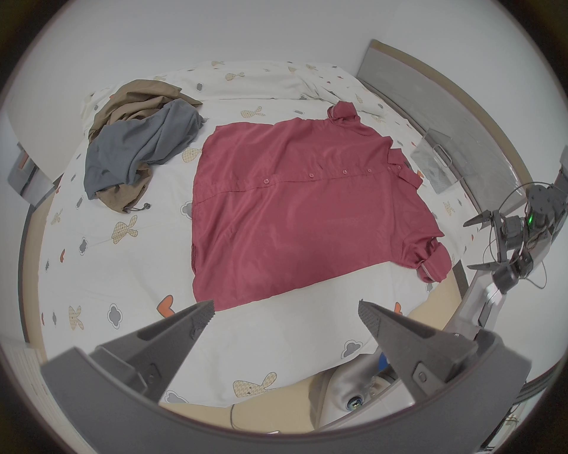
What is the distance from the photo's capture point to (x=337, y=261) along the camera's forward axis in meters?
0.272

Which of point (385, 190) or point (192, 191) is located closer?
point (192, 191)

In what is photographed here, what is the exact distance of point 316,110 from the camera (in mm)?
515

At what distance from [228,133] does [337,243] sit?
1.313ft

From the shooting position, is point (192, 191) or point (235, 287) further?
point (192, 191)

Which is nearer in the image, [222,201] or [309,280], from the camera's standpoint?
[309,280]

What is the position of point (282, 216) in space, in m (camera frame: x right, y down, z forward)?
(-0.003, -0.021, 0.295)

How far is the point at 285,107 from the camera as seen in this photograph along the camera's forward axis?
19.39 inches

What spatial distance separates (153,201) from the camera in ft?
0.899

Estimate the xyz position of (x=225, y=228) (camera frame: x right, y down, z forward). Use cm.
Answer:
(-10.6, 0.1, 26.8)

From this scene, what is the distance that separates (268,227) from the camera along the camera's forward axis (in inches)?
11.08

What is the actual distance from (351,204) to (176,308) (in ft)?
1.316

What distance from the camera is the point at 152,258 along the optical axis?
230mm

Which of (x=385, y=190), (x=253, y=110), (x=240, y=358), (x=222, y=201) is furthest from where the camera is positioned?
(x=253, y=110)

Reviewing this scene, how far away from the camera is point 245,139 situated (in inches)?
14.29

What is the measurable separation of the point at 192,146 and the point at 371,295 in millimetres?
556

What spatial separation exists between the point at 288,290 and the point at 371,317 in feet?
0.614

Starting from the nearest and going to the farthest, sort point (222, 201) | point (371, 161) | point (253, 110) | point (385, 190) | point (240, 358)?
point (240, 358) → point (222, 201) → point (385, 190) → point (371, 161) → point (253, 110)

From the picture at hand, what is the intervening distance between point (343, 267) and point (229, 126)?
0.473m

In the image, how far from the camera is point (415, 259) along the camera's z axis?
0.282 m

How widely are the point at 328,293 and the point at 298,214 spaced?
0.161 metres

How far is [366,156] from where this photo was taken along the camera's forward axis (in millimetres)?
392

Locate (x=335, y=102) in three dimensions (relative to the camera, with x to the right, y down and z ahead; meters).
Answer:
(0.235, -0.565, 0.552)
